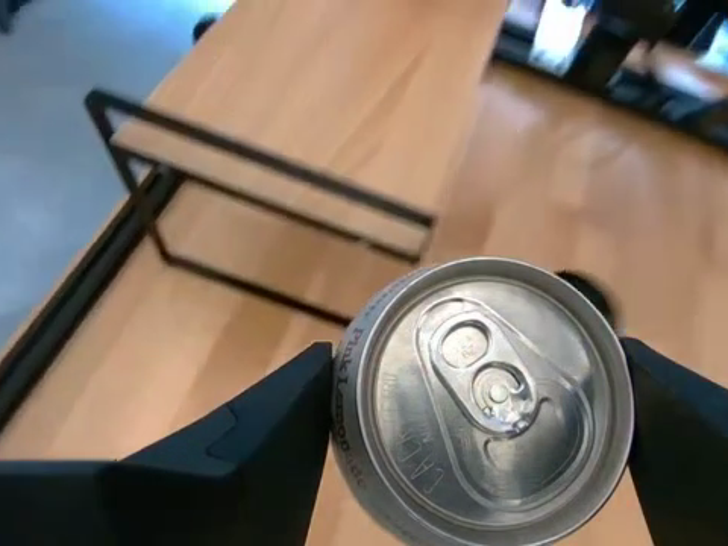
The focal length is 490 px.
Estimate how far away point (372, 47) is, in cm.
37.3
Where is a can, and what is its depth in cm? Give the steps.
Pixel: (484, 402)
Edge pixels: (332, 401), (631, 401)
Span in the image = 631 - 332 = 299 px
Actual span ~ 5.5 cm
Distance = focal length * actual span / span in the image = 490 * 5.5 / 299 = 9.0 cm
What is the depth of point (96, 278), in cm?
38.2
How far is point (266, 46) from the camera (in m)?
0.351
